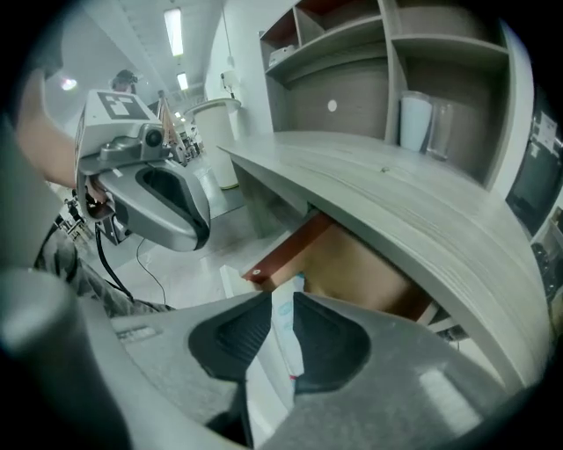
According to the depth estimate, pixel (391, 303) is 13.1 cm from the camera.
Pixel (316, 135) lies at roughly 37.8 cm from the camera.
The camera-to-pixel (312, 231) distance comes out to 21.5 cm.
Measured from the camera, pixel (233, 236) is 103.4 cm away.
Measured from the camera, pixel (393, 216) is 7.0 cm away.
